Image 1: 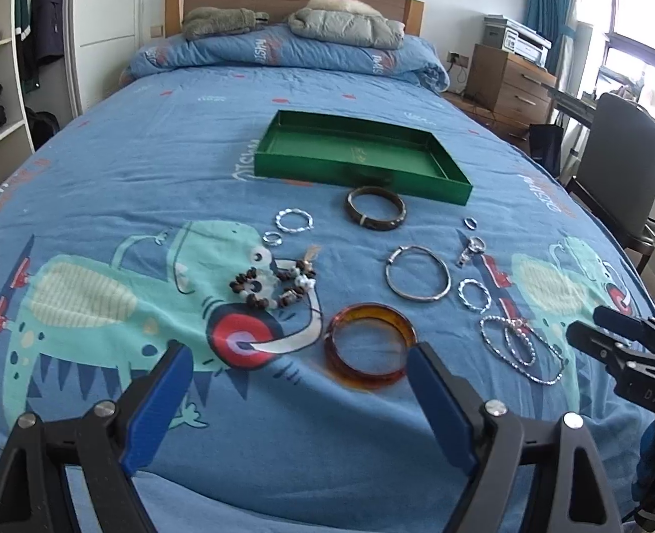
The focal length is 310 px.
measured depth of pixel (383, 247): 32.0 cm.
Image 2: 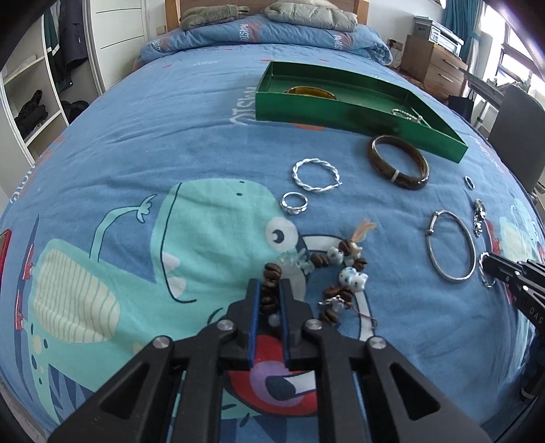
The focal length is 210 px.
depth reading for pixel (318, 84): 31.0 cm.
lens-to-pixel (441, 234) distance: 14.0 cm.
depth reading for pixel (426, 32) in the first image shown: 149.0 cm.
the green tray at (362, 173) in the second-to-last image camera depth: 37.8 cm.
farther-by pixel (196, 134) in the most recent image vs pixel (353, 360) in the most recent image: 13.6 cm.
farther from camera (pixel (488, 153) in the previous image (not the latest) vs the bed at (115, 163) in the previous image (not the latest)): Pixel (488, 153) in the previous image (not the latest).
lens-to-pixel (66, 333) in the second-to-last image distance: 19.5 cm.
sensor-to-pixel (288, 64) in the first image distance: 115.8 cm.
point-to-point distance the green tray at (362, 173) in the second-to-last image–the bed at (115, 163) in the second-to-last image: 39.4 cm.
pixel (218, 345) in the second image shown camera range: 6.6 cm.
